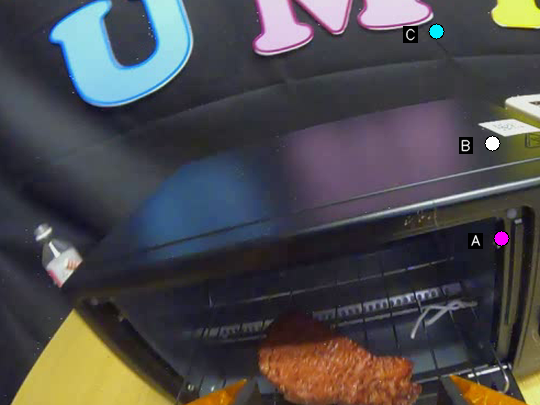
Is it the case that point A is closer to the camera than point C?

Yes.

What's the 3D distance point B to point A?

About 7.5cm.

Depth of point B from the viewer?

About 18.0cm.

